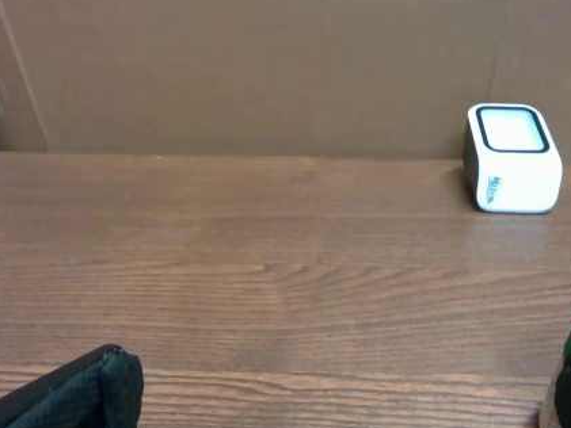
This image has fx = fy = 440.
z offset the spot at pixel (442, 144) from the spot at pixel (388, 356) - 0.300 m
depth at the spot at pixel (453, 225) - 0.451 m
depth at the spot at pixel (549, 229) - 0.431 m
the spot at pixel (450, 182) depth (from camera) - 0.539 m
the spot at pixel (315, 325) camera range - 0.341 m
